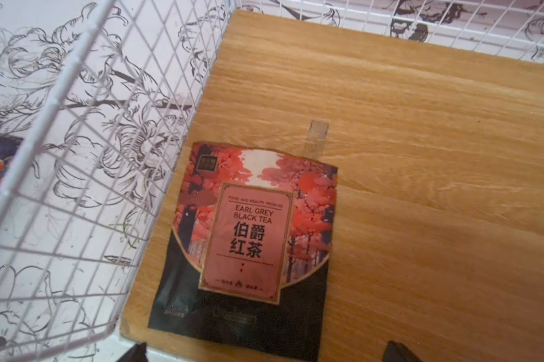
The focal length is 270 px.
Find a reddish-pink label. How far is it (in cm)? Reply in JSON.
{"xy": [253, 212], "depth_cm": 13.1}
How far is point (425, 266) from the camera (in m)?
0.124
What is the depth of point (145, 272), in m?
0.133
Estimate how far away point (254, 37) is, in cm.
16.7
